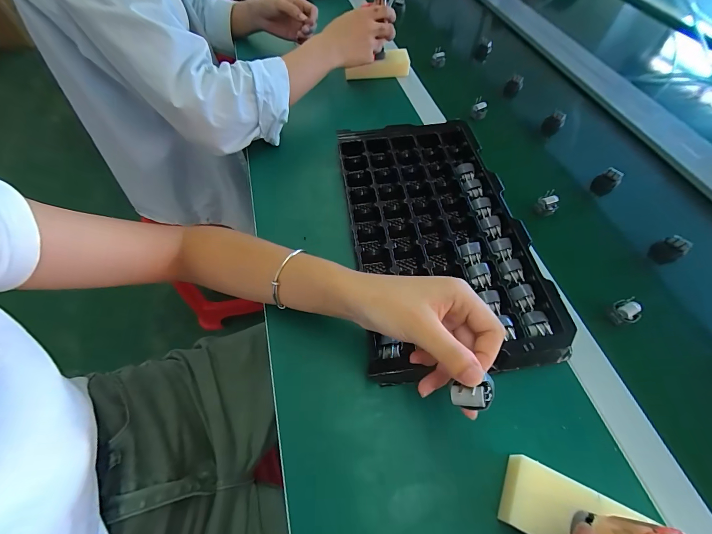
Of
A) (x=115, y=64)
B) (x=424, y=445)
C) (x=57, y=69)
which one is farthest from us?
(x=57, y=69)

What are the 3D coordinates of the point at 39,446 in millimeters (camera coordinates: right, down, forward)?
(-199, 113, 195)

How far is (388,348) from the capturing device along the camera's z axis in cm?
30.5

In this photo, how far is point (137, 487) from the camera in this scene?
304 mm

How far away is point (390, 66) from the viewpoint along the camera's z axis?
580mm

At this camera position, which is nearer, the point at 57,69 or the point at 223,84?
the point at 223,84

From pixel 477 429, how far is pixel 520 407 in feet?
0.165

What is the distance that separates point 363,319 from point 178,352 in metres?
0.372

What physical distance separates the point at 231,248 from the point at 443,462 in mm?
281

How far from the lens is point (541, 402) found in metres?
0.303

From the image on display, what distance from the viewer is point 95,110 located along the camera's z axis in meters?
0.517

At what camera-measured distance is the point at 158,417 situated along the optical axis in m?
0.378

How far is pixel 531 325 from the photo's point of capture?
316 mm

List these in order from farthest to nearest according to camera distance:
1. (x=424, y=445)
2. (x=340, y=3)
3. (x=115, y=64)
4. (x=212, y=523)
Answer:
(x=340, y=3), (x=115, y=64), (x=212, y=523), (x=424, y=445)

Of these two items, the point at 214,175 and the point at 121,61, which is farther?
the point at 214,175

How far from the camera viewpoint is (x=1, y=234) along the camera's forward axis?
20.0 cm

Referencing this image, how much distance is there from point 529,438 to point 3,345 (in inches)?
15.86

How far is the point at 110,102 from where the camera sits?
49.6 cm

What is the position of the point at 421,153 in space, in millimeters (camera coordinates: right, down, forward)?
(93, -164, 446)

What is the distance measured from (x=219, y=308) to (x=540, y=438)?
94.4cm

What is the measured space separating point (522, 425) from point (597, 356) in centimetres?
10.8

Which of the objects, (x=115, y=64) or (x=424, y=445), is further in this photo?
(x=115, y=64)

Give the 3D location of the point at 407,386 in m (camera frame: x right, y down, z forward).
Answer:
(0.050, 0.116, 0.302)
